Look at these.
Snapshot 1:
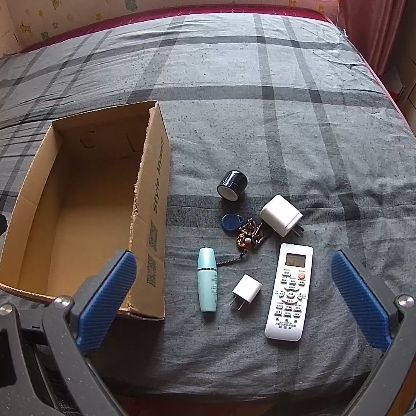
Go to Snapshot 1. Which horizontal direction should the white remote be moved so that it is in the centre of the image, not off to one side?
left

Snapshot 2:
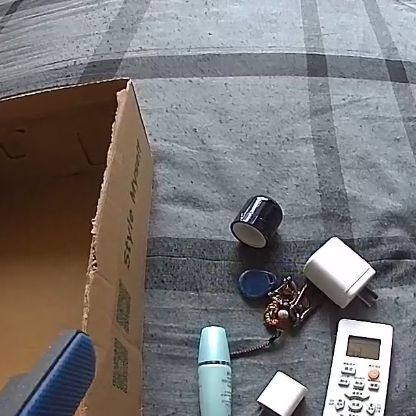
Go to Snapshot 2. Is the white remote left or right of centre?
right

